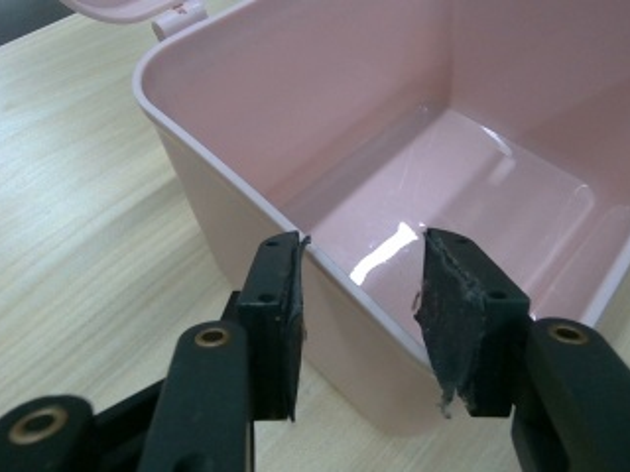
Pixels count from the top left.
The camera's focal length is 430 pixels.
Input: If I drew a straight line from the point at (514,317) to the point at (530,223), how long would it be? Give it in mm.
Output: 214
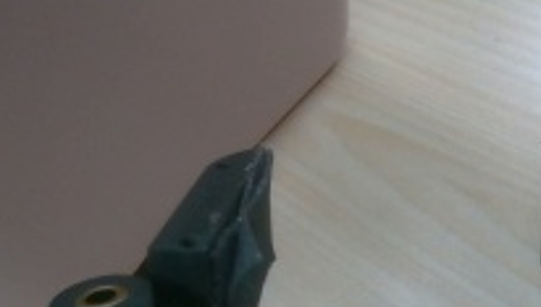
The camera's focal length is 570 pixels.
Input: If I drew a straight line from the point at (421,143) to the point at (59,177), how long would it be? Give it in mm.
Output: 111
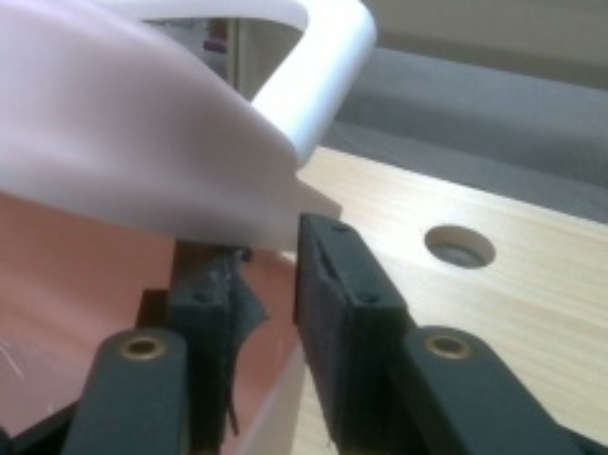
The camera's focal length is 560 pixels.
Input: If I drew a straight line from the point at (24,324) to the point at (372,245), how long would it be? Give it in mm.
Output: 249
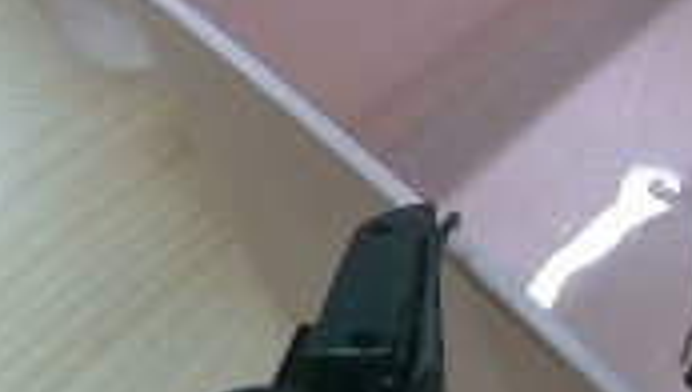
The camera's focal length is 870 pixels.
Input: If I drew a straight line from the point at (646,350) to the point at (574,58), how long would it be? Give it in mm.
Output: 106
